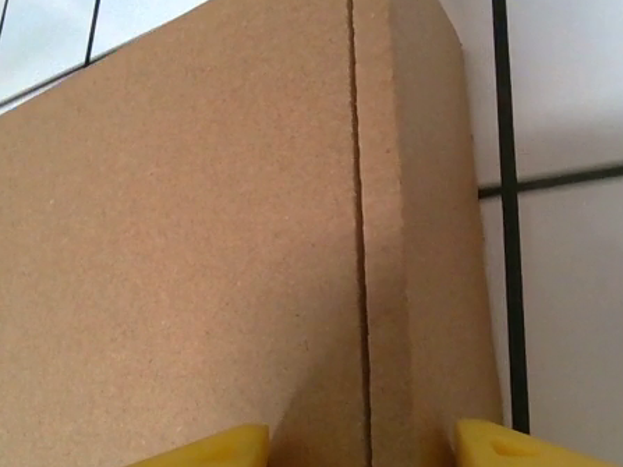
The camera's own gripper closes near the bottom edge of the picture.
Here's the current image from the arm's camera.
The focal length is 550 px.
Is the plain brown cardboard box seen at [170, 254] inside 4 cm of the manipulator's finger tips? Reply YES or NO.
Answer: NO.
